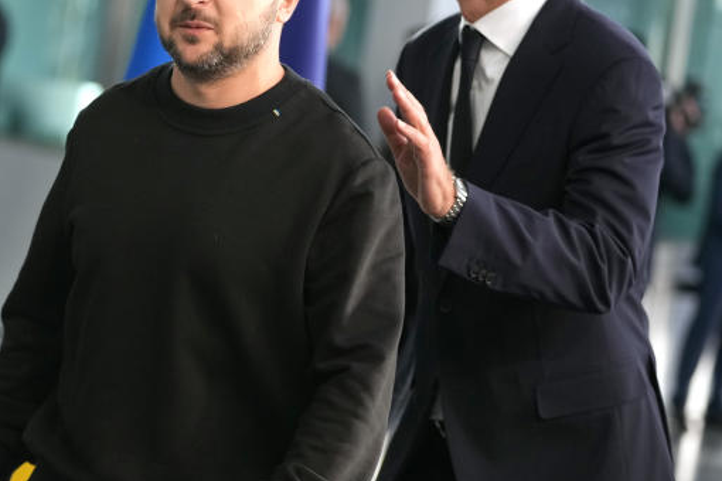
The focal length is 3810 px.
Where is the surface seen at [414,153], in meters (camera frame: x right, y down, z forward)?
(0.06, -0.10, 4.52)

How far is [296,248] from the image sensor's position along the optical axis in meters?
4.31

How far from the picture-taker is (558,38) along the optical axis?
520cm

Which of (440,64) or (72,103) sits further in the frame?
(72,103)

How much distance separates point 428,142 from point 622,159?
0.57 m

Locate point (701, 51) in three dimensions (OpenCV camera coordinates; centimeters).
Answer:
(204, -113, 2286)

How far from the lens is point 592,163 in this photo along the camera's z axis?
4.98 meters

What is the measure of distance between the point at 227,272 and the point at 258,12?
0.30m

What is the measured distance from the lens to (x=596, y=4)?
2081cm

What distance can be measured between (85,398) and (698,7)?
18.4 metres

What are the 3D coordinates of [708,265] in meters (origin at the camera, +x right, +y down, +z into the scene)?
(1.81, 0.13, 19.86)

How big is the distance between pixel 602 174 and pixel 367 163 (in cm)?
66

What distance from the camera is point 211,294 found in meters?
4.34

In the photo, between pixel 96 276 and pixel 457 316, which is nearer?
pixel 96 276

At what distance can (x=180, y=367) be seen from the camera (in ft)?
14.2

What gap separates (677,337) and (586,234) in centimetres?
1804

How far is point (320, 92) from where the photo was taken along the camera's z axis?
181 inches

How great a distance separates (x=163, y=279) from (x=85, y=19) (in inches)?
642

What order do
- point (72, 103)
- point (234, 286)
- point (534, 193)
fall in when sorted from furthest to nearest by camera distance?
1. point (72, 103)
2. point (534, 193)
3. point (234, 286)

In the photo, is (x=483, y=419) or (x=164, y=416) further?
(x=483, y=419)

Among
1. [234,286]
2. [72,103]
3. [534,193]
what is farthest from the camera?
[72,103]

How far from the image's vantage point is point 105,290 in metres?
4.39

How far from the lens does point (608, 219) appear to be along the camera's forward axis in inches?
194
